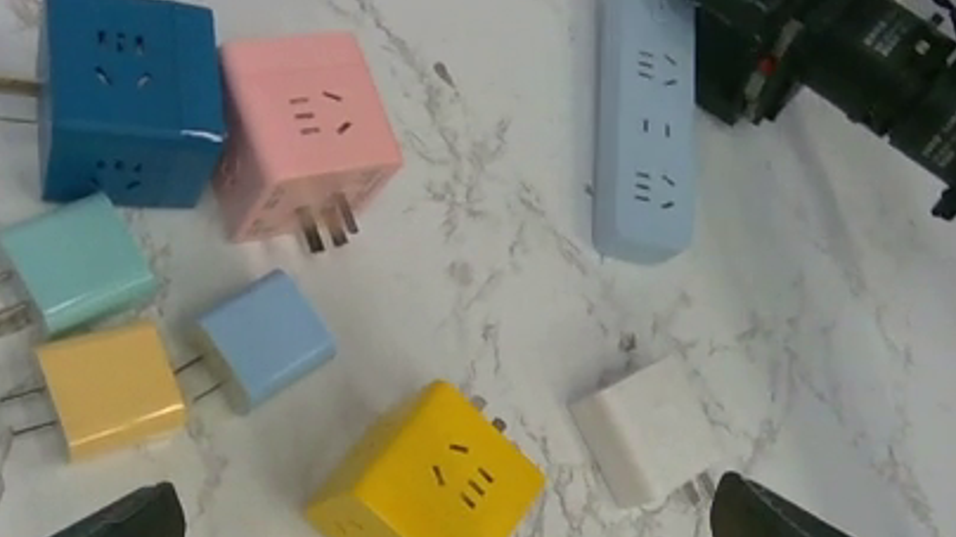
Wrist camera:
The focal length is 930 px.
From the strip @ column 642, row 117, how far is the plug @ column 649, row 431?
About 16.9cm, straight-line.
What's the minimum gripper opening that fits around the plug?
Something like 5.6cm.
